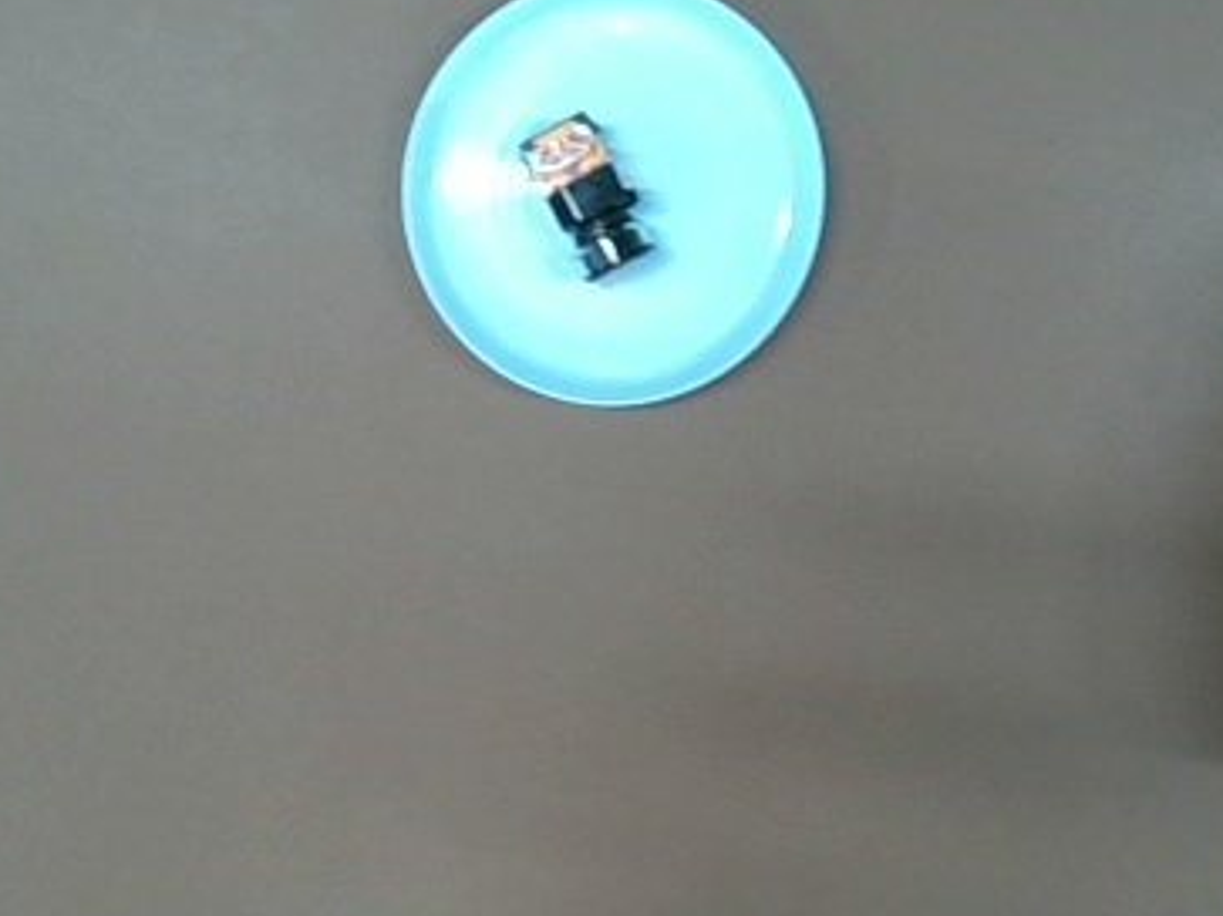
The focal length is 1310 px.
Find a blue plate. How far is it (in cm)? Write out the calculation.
Position in the image: (682, 304)
Opposite edges: (402, 190), (827, 190)
Span in pixels = 827 - 402 = 425 px
Real span: about 18.8 cm
Distance from the camera = focal length * real span / span in pixels = 1310 * 18.8 / 425 = 57.9 cm
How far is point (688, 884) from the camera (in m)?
0.657
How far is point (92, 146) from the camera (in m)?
0.601
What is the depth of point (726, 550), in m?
0.623
